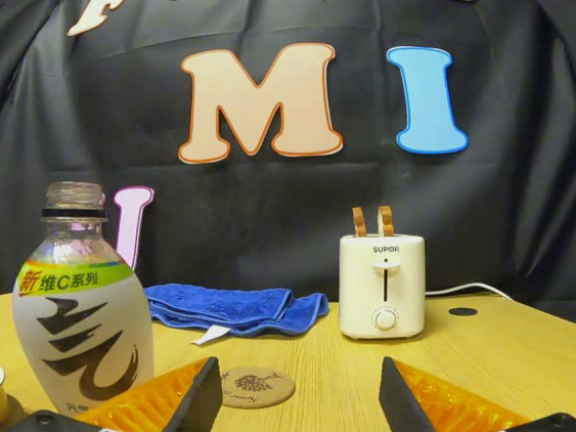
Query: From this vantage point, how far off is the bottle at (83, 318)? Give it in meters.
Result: Depth: 0.093 m.
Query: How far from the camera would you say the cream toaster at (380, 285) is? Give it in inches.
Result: It's about 13.5 in away.
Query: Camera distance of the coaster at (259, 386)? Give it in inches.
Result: Depth: 10.4 in.
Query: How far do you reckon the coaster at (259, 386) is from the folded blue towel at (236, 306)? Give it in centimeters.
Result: Around 21.2 cm, point to point.
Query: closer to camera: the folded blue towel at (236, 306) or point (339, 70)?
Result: The folded blue towel at (236, 306) sits closer.
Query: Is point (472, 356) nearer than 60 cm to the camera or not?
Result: yes
